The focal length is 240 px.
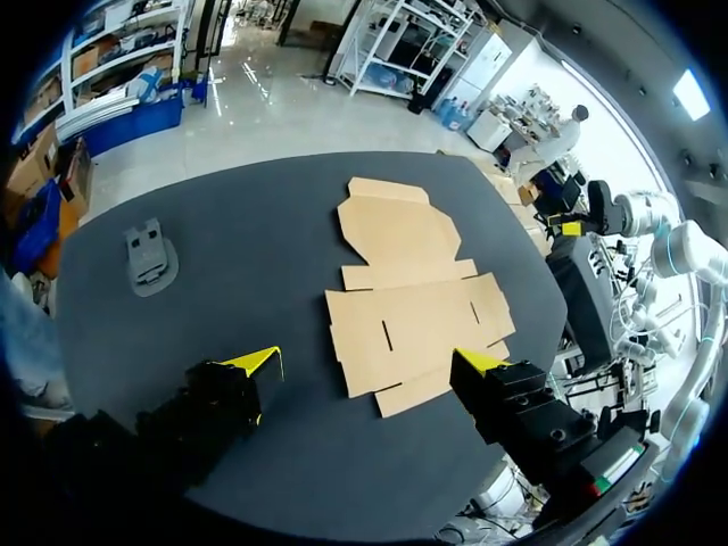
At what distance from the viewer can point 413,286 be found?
1.231ft

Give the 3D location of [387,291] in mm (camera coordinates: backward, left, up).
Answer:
(-351, -31, -37)

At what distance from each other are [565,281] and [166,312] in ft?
4.881

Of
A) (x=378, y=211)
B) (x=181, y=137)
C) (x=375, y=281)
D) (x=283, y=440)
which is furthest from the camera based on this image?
(x=181, y=137)

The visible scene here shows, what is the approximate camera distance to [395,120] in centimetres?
248.6

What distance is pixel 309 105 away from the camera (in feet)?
6.437

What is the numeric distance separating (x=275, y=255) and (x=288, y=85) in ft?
9.142

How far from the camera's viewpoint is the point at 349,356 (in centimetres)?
27.6

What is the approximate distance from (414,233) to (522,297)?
1.099 ft

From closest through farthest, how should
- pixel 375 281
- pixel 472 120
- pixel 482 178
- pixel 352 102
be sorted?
pixel 375 281 → pixel 482 178 → pixel 352 102 → pixel 472 120

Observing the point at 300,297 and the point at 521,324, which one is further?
the point at 521,324

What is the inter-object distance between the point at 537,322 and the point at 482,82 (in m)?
4.413

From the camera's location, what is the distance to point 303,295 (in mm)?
301

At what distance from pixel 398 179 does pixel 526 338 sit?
0.465 meters

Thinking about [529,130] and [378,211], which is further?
[529,130]

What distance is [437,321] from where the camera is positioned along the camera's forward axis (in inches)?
14.24

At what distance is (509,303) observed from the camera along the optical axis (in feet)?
1.523

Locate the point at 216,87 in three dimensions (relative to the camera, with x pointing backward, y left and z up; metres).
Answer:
(-1.619, 1.577, 1.898)

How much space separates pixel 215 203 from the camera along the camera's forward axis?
0.306 m

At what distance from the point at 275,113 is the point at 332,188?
191.7 cm

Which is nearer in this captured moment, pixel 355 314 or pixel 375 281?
pixel 355 314

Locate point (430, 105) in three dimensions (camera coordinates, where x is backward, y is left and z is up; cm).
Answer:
(-319.0, -105.2, 264.5)

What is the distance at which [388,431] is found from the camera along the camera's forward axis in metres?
0.254
